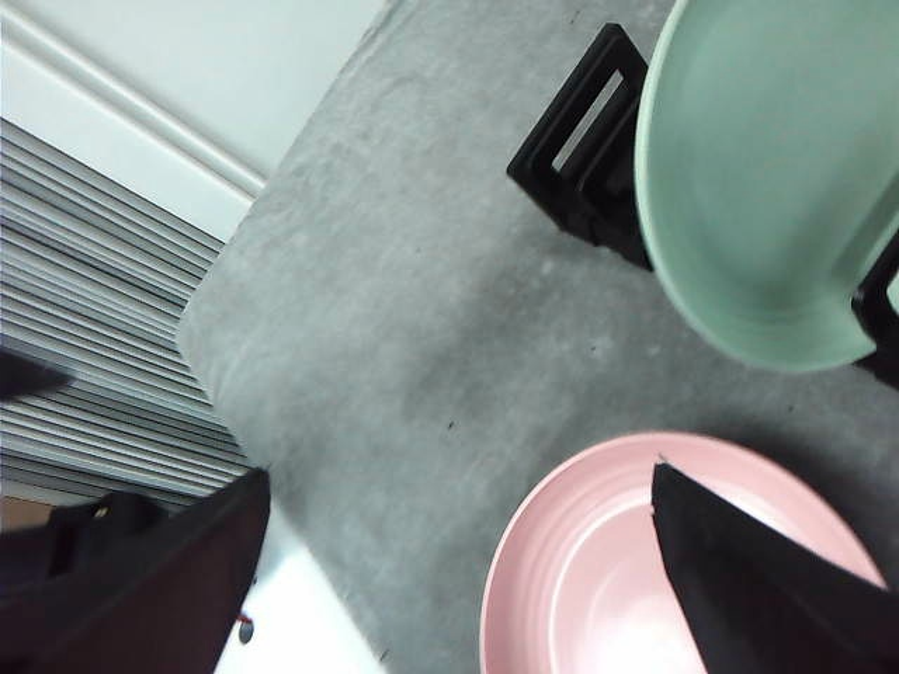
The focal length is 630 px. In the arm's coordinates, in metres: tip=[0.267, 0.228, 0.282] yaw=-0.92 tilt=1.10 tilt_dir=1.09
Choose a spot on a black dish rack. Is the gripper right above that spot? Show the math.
Black dish rack: at (585, 193)
Spot straight below the gripper: (810, 637)
Gap right in the image ≈ -0.042 m
Gap up in the image ≈ 0.239 m
Image right, in the arm's axes = (cos(yaw), sin(yaw)) = (cos(-0.92), sin(-0.92)) = (0.606, -0.796)
Image up, in the arm's axes = (-sin(yaw), cos(yaw)) = (0.796, 0.606)
Move = gap right × image right + gap up × image up = -0.042 × (0.606, -0.796) + 0.239 × (0.796, 0.606) = (0.165, 0.178) m
New position = tip + move = (0.267, 0.228) + (0.165, 0.178) = (0.432, 0.406) m
Length of the move = √(0.165² + 0.178²) = 0.243 m
Lined up (within 0.02 m)? 0.243 ≥ 0.02, so no
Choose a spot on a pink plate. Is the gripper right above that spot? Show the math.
Pink plate: at (579, 596)
Spot straight below the gripper: (810, 637)
Gap right in the image ≈ -0.109 m
Gap up in the image ≈ 0.027 m
Image right, in the arm's axes = (cos(yaw), sin(yaw)) = (cos(-0.92), sin(-0.92)) = (0.606, -0.796)
Image up, in the arm's axes = (-sin(yaw), cos(yaw)) = (0.796, 0.606)
Move = gap right × image right + gap up × image up = -0.109 × (0.606, -0.796) + 0.027 × (0.796, 0.606) = (-0.045, 0.103) m
New position = tip + move = (0.267, 0.228) + (-0.045, 0.103) = (0.222, 0.331) m
Length of the move = √((-0.045)² + 0.103²) = 0.112 m
Lined up (within 0.02 m)? 0.112 ≥ 0.02, so no
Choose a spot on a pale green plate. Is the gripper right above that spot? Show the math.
Pale green plate: at (769, 120)
Spot straight below the gripper: (810, 637)
Gap right in the image ≈ 0.063 m (as if seen from straight overhead; perspective puts the point's pixel left of the landing spot)
Gap up in the image ≈ 0.186 m
Image right, in the arm's axes = (cos(yaw), sin(yaw)) = (cos(-0.92), sin(-0.92)) = (0.606, -0.796)
Image up, in the arm's axes = (-sin(yaw), cos(yaw)) = (0.796, 0.606)
Move = gap right × image right + gap up × image up = 0.063 × (0.606, -0.796) + 0.186 × (0.796, 0.606) = (0.186, 0.063) m
New position = tip + move = (0.267, 0.228) + (0.186, 0.063) = (0.453, 0.291) m
Length of the move = √(0.186² + 0.063²) = 0.196 m
Lined up (within 0.02 m)? 0.196 ≥ 0.02, so no
